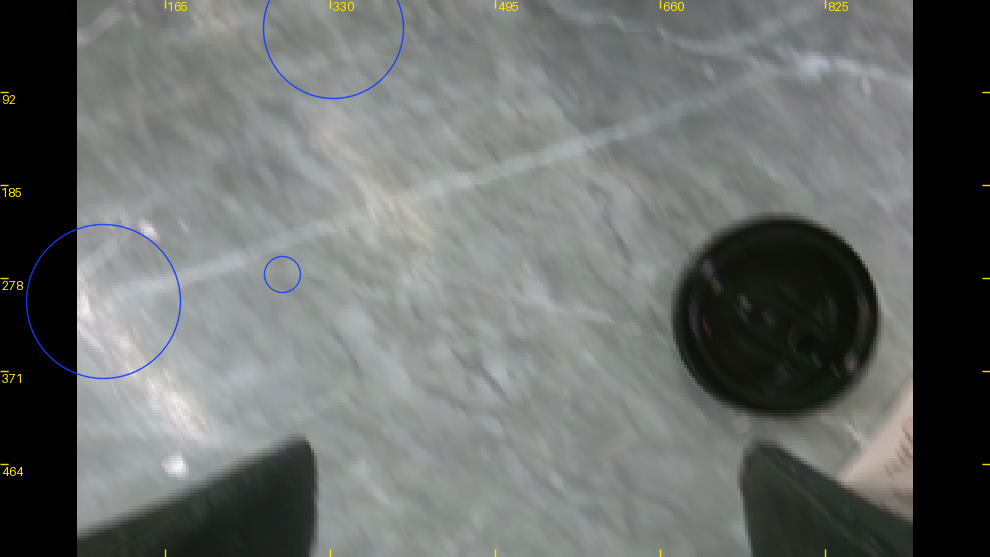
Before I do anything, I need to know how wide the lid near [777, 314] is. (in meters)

0.092 metres.

